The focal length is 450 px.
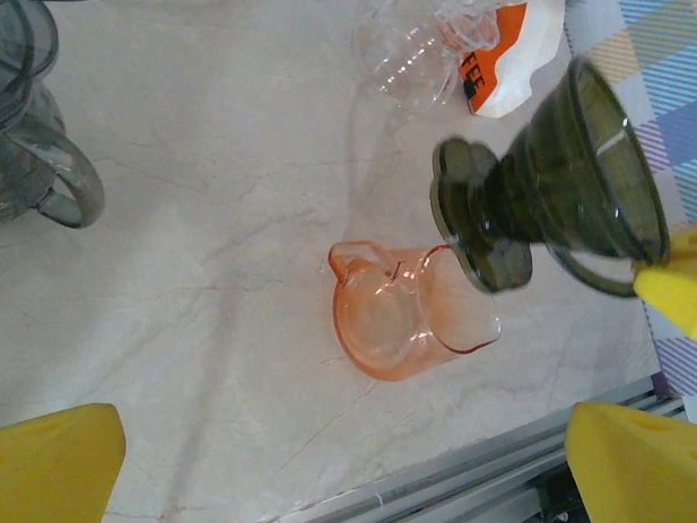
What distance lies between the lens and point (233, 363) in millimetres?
285

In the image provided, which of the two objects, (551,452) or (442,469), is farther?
(551,452)

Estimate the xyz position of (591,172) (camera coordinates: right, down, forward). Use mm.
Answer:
(96, -35, 176)

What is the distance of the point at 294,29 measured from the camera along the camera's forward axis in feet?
1.284

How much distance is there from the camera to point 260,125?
34.4 cm

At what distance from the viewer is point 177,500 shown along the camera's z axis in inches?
9.69

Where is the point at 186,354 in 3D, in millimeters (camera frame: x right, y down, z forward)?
(-99, 57, 269)

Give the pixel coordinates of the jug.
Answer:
[397, 319]

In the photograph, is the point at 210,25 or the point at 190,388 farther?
the point at 210,25

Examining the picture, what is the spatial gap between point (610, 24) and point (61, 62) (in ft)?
2.875

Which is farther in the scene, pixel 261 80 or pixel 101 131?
pixel 261 80

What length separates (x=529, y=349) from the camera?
1.585ft

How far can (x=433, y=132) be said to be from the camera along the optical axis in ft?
1.564

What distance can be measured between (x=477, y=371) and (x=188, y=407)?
272 mm

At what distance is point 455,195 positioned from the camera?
233 mm

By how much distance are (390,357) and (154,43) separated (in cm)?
28.5

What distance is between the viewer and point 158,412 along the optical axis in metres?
0.252
